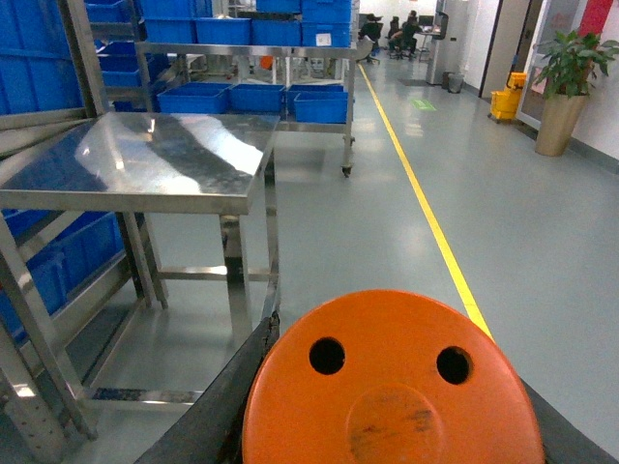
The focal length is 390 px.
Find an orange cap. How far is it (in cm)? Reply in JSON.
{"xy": [393, 387], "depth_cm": 6.4}
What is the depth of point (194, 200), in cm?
70.6
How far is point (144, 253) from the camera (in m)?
1.458
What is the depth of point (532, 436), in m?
0.061
